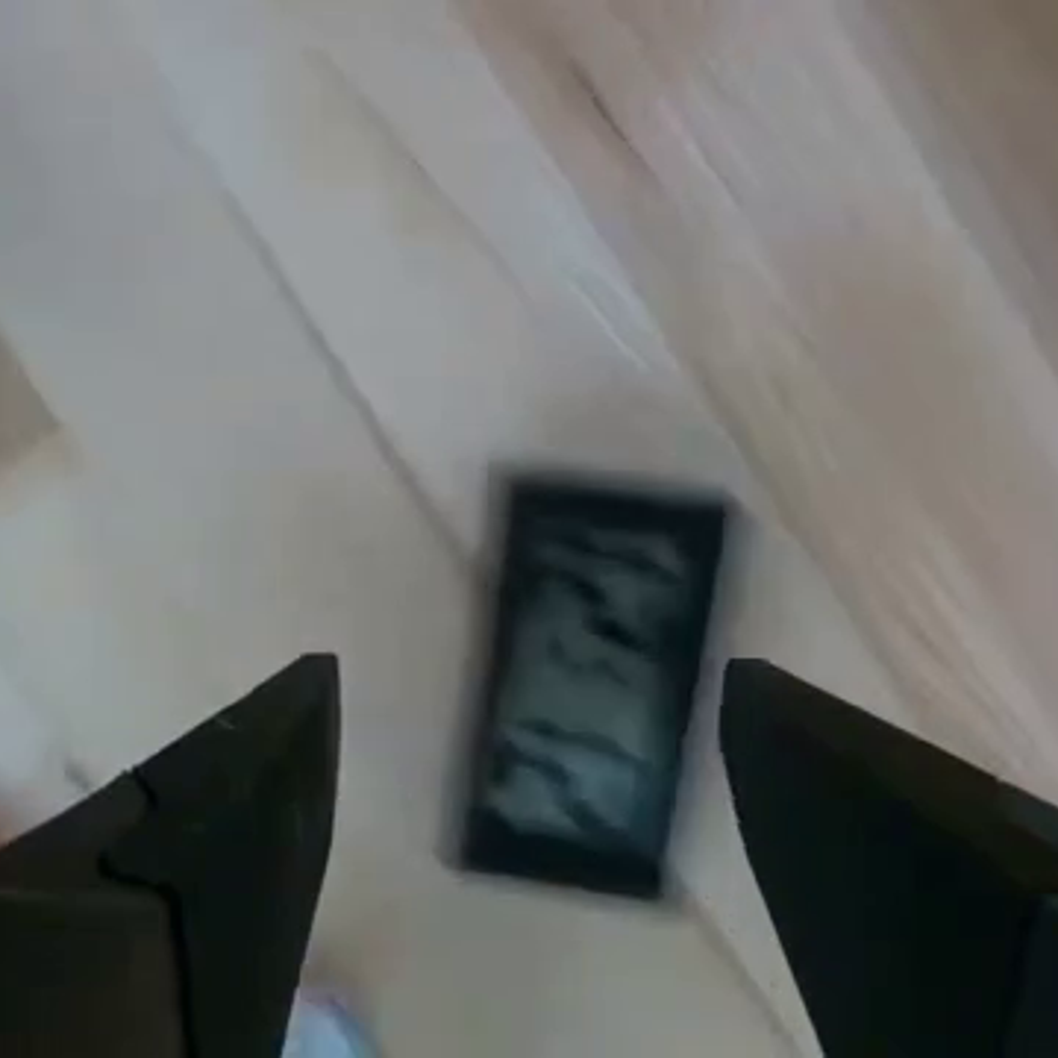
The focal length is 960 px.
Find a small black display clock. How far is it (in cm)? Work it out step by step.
Location: (589, 683)
Edges: (567, 885), (617, 482)
Apparent size = sqrt((617 - 567)**2 + (885 - 482)**2) = 406 px
Physical size ~ 6.1 cm
Distance = focal length * physical size / apparent size = 960 * 6.1 / 406 = 14.4 cm
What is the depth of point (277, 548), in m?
0.156
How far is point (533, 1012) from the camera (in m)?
0.162
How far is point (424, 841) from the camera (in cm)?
15.9
